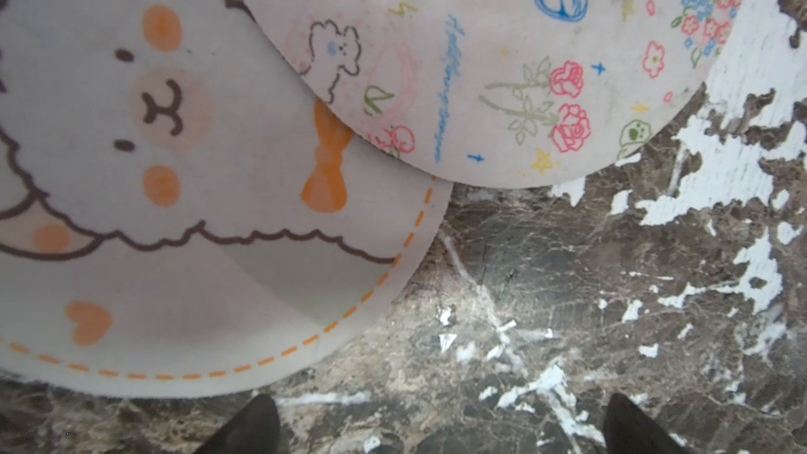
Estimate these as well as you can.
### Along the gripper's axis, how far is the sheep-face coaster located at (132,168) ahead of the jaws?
The sheep-face coaster located at (132,168): 35 mm.

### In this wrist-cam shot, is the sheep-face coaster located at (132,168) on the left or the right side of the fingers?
Left, judging by the image.

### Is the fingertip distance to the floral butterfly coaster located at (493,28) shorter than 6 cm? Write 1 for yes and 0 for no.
0

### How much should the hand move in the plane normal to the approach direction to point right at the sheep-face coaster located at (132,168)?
Go 89 mm left and 51 mm up.

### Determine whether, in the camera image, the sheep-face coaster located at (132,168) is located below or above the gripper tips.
In the camera image, the sheep-face coaster located at (132,168) is above the gripper tips.

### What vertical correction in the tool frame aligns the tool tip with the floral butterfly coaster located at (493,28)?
Move the gripper 84 mm up.

